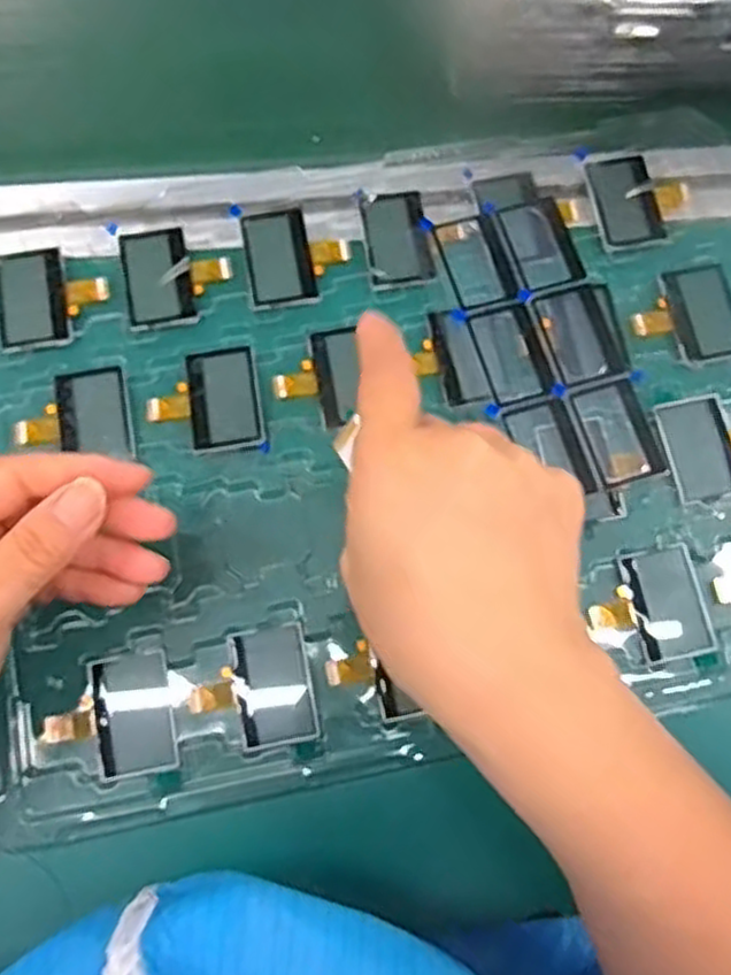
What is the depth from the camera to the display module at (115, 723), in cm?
32.7
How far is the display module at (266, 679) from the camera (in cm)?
33.3
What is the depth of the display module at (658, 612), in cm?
34.9
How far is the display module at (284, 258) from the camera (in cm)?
38.1
